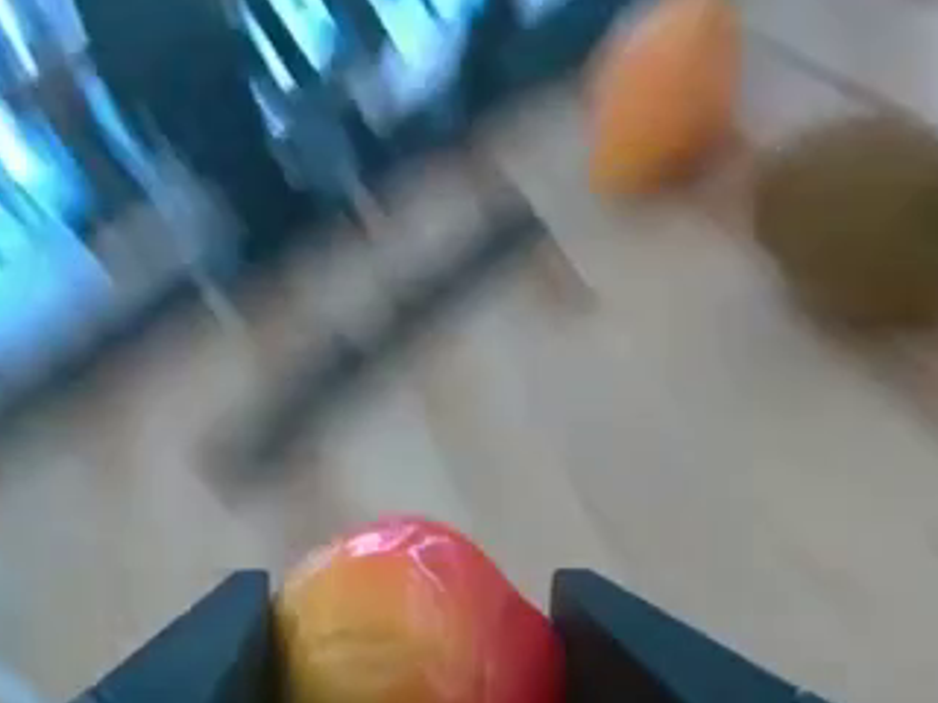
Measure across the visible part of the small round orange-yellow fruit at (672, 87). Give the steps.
True span: about 6.0 cm
Opposite edges: (590, 87), (734, 87)
Span in the image = 734 - 590 = 144 px
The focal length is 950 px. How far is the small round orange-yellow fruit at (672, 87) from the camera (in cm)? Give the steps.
Distance = focal length * true span / span in the image = 950 * 6.0 / 144 = 39.6 cm
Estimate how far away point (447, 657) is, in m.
0.088
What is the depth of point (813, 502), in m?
0.272
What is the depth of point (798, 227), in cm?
30.1
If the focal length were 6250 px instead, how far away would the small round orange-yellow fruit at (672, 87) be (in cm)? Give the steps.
Distance = focal length * true span / span in the image = 6250 * 6.0 / 144 = 260.4 cm
